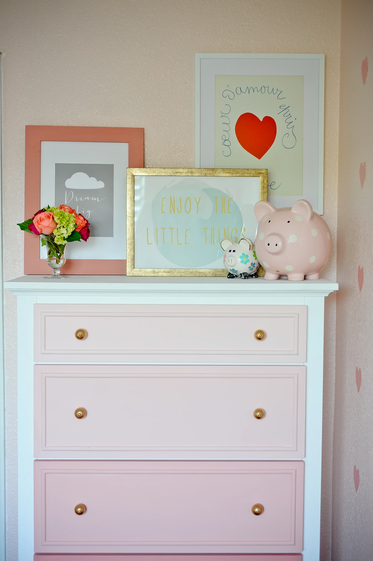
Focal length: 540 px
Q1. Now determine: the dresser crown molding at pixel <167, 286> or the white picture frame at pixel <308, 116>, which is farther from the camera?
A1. Between the dresser crown molding at pixel <167, 286> and the white picture frame at pixel <308, 116>, the one lying at greater depth is the white picture frame.

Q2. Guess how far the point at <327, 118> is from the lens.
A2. From the lens, the point at <327, 118> is about 1.77 meters away.

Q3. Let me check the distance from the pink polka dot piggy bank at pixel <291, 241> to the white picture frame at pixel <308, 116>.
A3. The direct distance between the pink polka dot piggy bank at pixel <291, 241> and the white picture frame at pixel <308, 116> works out to 0.53 meters.

